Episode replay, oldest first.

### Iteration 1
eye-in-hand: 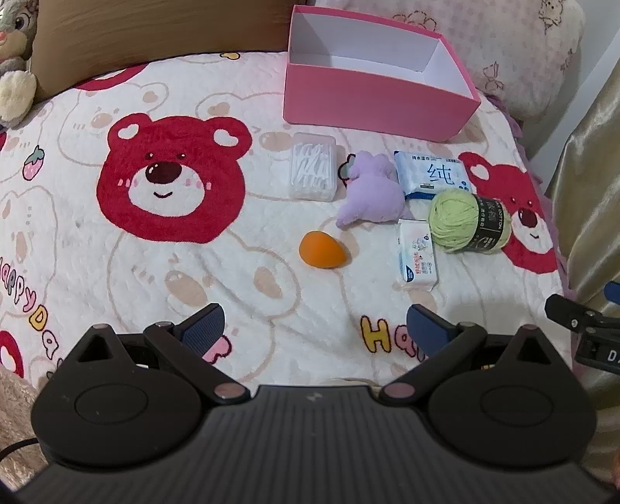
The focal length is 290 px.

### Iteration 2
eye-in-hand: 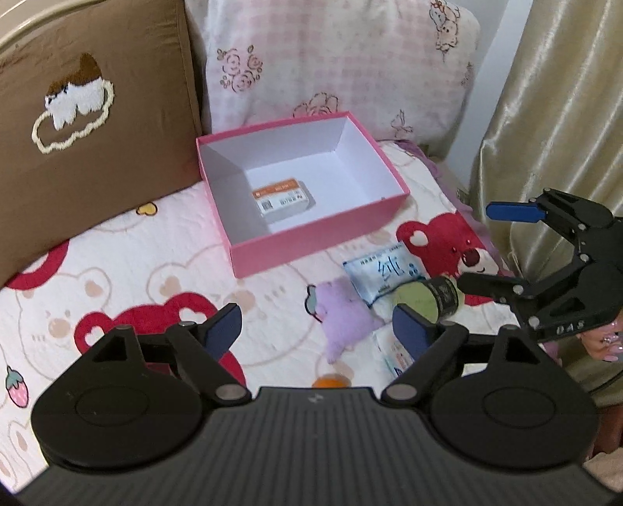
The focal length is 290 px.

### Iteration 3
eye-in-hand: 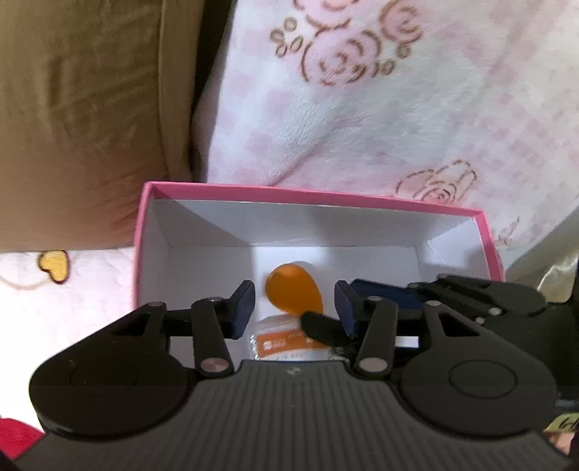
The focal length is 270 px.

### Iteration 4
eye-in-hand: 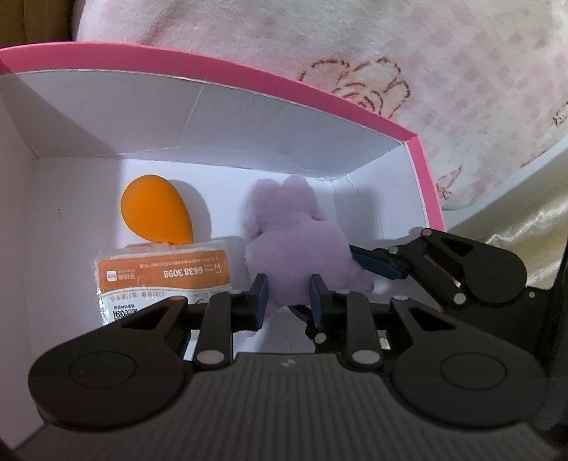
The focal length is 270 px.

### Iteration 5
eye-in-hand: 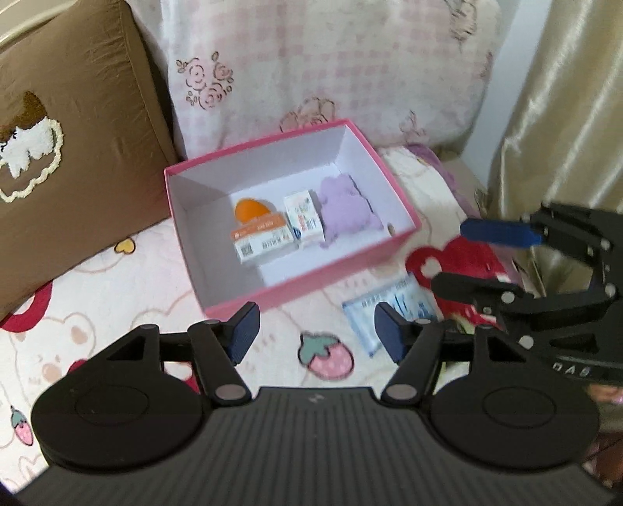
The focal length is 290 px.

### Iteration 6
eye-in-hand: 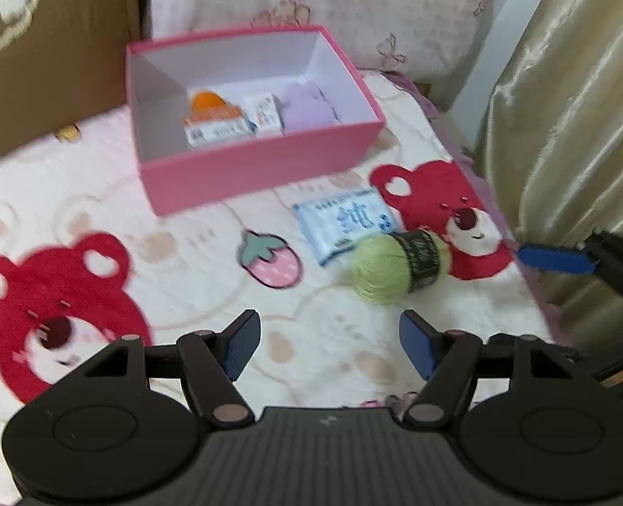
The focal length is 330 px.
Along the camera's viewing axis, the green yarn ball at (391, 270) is 13.7 in out.
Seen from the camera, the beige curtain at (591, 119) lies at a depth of 19.6 in.
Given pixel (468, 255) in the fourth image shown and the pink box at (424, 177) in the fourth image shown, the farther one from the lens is the pink box at (424, 177) in the fourth image shown.
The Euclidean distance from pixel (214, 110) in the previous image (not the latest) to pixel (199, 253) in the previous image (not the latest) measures 8.1 in.
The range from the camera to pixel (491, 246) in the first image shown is 12.7 in.
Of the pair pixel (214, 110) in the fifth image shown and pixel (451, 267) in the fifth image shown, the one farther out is pixel (451, 267) in the fifth image shown.
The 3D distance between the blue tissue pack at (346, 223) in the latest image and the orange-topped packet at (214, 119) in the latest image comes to 8.5 in.
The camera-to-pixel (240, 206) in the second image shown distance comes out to 19.2 in.
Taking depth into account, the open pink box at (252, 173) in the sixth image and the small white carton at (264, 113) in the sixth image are 4.6 in apart.
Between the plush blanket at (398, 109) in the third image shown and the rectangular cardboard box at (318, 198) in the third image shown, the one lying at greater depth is the rectangular cardboard box.
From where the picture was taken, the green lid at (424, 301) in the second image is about 15.3 in away.
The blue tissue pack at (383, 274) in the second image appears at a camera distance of 18.1 in.
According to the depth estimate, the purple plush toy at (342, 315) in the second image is 15.6 in from the camera.
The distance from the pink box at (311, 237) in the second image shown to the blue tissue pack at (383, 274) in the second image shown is 5.5 in.
